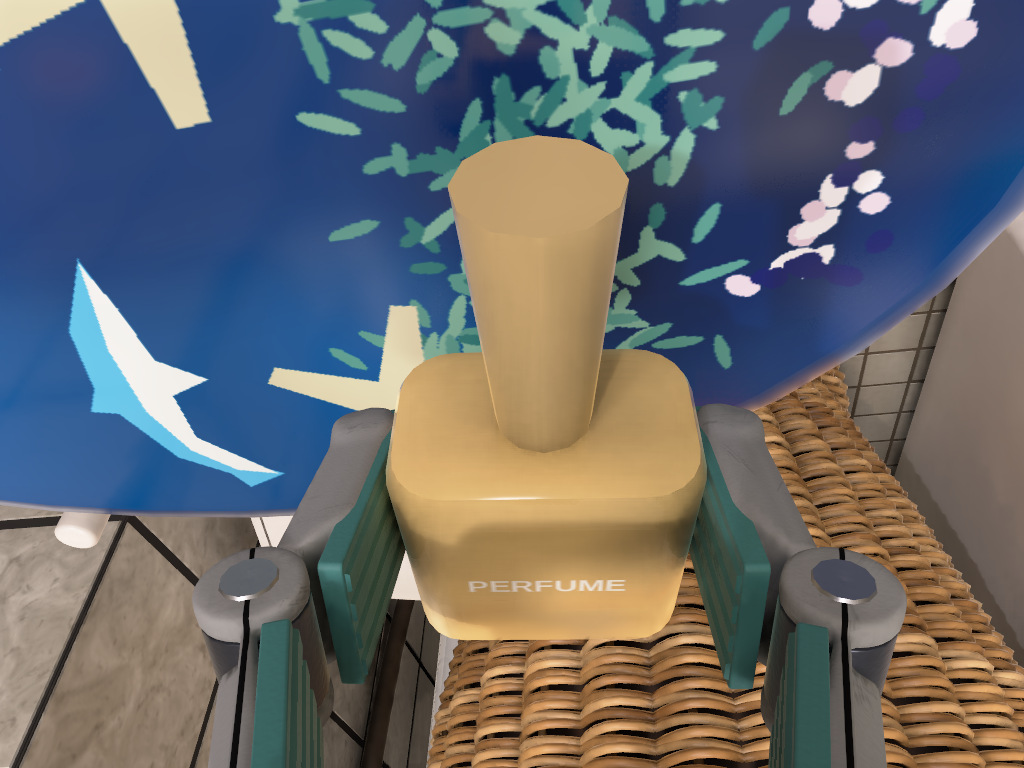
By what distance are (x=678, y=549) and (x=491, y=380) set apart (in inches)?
1.75

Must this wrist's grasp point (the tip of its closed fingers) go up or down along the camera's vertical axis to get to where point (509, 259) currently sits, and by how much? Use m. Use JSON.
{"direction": "up", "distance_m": 0.035}

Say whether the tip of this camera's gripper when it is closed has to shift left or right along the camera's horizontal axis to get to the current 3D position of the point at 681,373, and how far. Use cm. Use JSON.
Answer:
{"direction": "right", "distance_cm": 2.4}

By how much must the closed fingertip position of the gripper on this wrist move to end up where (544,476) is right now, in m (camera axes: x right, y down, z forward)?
(-0.001, -0.007, -0.019)

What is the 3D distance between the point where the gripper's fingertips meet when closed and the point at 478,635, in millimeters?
35

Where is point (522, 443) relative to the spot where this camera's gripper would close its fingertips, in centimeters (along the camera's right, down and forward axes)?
(-0.4, -1.1, -1.6)

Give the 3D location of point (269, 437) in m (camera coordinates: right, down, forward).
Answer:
(-0.083, 0.018, 0.257)

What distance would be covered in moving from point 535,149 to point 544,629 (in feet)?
0.304

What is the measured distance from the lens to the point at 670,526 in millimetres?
118

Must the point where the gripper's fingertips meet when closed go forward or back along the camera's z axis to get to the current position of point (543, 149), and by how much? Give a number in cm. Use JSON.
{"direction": "back", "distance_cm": 3.8}

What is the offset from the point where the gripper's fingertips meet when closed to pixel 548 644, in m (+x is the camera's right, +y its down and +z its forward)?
(0.020, 0.164, 0.398)

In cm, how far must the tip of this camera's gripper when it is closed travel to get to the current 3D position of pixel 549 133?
8.5

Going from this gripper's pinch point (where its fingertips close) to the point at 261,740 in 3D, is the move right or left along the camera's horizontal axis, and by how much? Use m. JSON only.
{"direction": "left", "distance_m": 0.032}

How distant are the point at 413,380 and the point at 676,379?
46 millimetres

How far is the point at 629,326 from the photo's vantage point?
213 millimetres

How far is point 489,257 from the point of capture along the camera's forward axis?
89 mm

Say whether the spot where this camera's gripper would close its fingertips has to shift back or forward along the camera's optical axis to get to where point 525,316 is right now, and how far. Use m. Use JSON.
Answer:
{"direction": "back", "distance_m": 0.040}

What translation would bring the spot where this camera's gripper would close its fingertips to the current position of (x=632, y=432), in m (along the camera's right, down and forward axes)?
(0.014, -0.013, -0.014)

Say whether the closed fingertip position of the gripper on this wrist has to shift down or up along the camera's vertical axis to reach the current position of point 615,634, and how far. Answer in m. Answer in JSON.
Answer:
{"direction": "down", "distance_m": 0.028}

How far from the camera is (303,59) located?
159 millimetres
